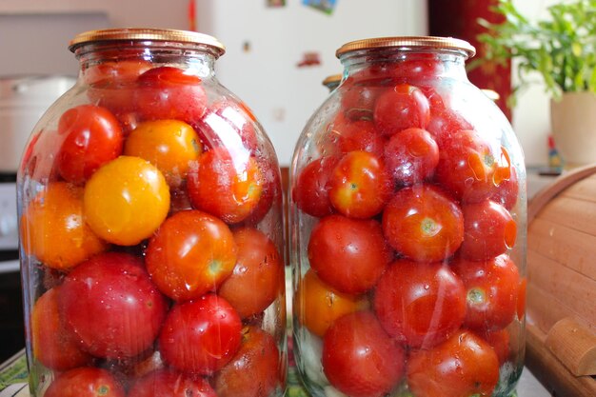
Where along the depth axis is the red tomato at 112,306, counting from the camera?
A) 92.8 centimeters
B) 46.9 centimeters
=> B) 46.9 centimeters
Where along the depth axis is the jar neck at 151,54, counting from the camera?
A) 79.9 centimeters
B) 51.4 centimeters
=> B) 51.4 centimeters
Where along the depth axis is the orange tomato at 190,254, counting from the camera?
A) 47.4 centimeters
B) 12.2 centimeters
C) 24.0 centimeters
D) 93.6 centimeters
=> A) 47.4 centimeters
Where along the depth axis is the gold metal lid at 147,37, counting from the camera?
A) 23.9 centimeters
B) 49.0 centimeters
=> B) 49.0 centimeters
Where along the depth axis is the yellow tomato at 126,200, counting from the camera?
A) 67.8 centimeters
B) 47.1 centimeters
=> B) 47.1 centimeters
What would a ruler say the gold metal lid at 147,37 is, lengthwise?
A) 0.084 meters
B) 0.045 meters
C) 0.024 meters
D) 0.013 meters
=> A) 0.084 meters
